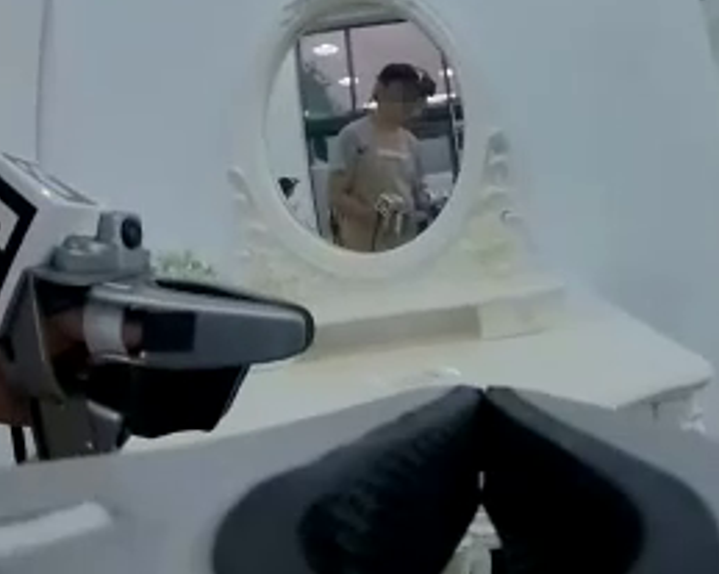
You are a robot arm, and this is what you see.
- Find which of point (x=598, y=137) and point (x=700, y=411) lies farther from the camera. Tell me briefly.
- It would be point (x=598, y=137).
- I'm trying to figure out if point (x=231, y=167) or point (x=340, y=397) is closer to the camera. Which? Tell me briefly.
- The nearer one is point (x=340, y=397).
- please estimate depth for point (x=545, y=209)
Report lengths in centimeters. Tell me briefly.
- The camera is 85.9 centimetres from point (x=545, y=209).
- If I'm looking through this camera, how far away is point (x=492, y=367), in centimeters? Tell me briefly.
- Roughly 69.4 centimetres.
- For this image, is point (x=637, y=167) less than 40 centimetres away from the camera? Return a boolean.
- false
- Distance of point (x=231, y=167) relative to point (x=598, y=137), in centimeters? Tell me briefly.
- The distance is about 86.6 centimetres.
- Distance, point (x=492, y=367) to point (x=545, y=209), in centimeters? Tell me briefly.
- approx 39.7 centimetres
